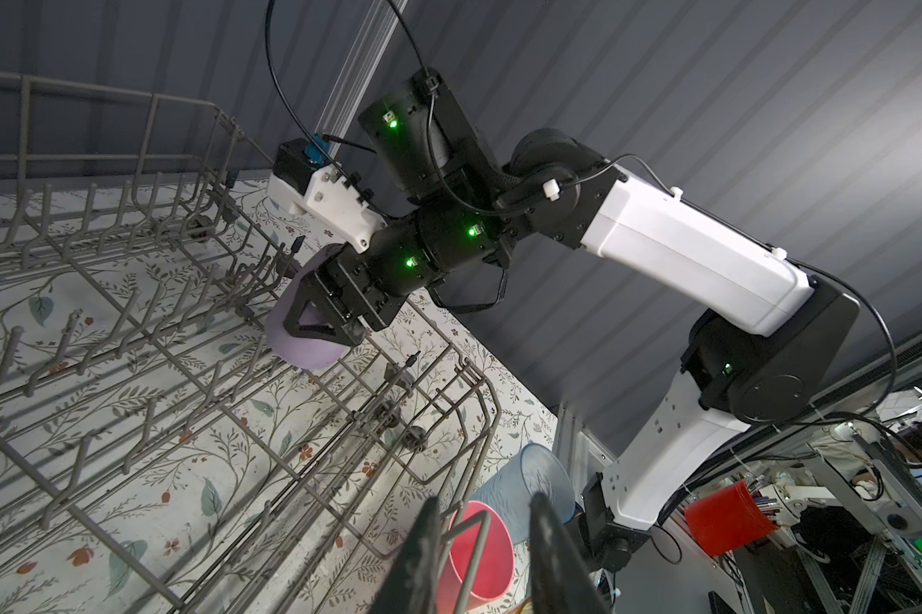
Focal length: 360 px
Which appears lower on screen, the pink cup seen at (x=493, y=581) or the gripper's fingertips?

the pink cup seen at (x=493, y=581)

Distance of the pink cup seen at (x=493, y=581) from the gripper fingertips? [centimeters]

approx. 32.2 cm

